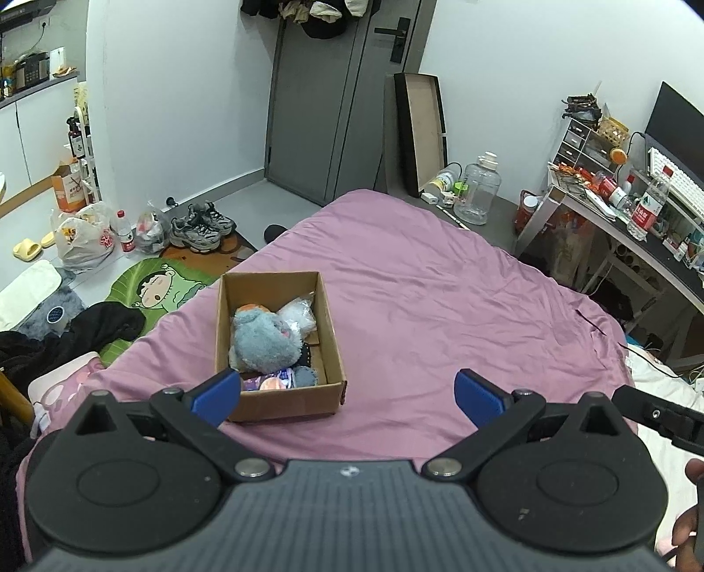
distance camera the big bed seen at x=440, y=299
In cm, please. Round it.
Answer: 62 centimeters
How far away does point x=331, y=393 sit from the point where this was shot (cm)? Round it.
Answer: 37 centimeters
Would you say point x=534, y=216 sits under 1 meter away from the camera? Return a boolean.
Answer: True
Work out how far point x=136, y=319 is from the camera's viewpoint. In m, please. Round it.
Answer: 0.95 meters
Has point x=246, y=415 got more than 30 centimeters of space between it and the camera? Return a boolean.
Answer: True
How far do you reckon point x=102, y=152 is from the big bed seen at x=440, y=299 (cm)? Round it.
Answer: 134 centimeters
